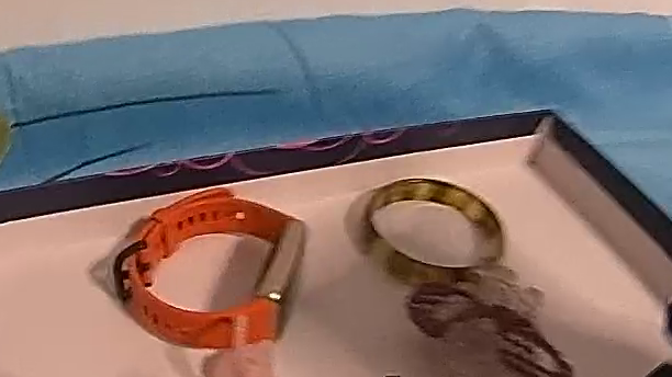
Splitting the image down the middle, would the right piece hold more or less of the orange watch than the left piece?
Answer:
less
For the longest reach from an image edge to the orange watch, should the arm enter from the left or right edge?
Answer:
right
